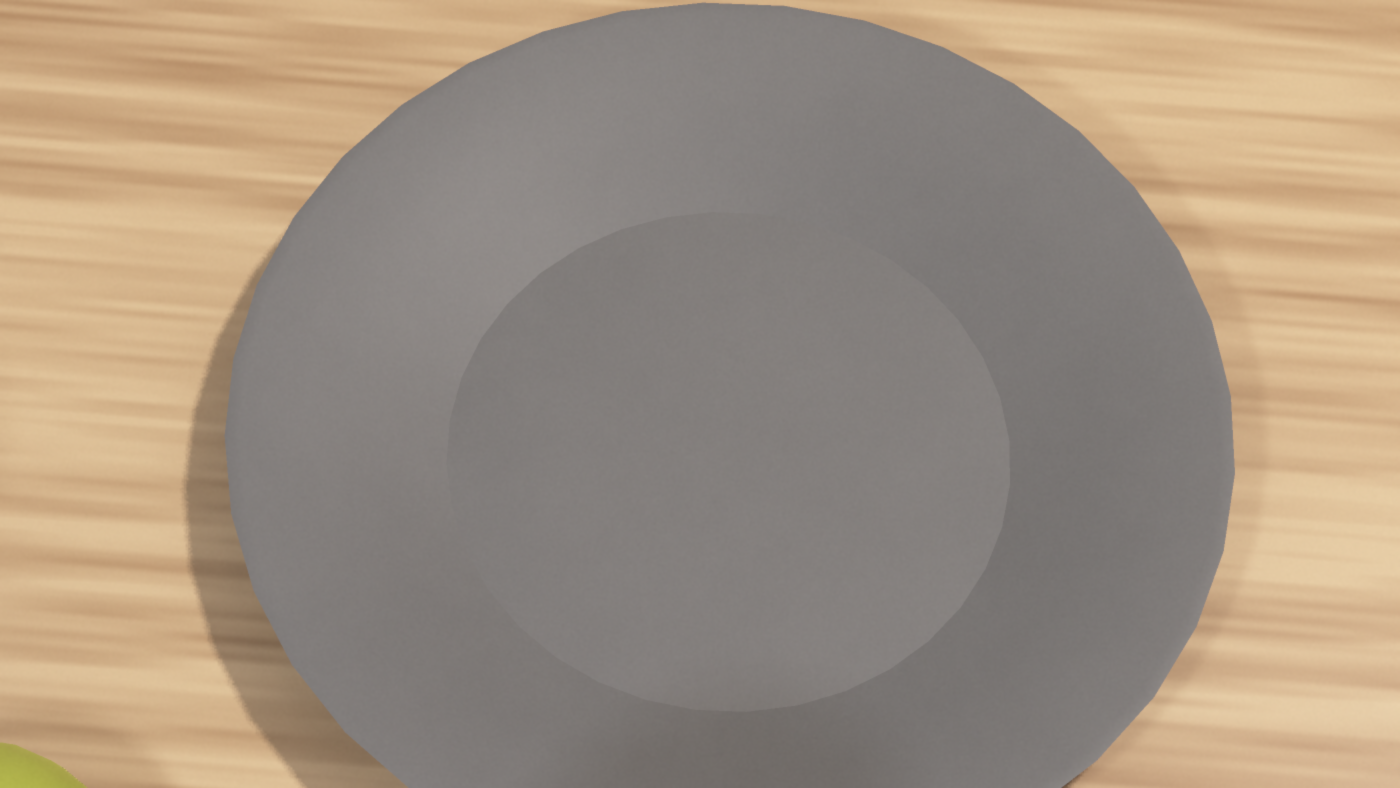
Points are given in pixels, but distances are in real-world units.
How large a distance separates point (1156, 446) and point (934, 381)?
0.05 m

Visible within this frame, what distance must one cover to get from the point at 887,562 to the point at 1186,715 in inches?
2.66

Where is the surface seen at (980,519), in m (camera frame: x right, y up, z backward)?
(0.058, -0.026, -0.677)

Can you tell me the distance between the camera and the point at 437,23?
2.424ft

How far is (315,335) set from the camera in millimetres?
681

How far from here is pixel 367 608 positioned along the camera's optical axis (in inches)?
25.74

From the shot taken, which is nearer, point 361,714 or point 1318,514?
point 361,714

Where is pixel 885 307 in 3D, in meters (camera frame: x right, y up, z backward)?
(0.040, 0.018, -0.701)

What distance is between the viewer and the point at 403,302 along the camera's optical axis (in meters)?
0.69

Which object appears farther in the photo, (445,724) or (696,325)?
(696,325)

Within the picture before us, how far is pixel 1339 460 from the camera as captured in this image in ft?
2.27

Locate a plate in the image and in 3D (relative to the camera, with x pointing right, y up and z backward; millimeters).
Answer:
(729,421), at (6, -6, -687)

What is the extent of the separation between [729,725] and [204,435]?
0.13 meters

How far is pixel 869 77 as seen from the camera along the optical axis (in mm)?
714

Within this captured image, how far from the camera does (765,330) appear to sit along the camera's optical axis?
2.289ft

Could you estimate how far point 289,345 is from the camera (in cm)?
67.8

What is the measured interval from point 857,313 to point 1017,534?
0.06 m
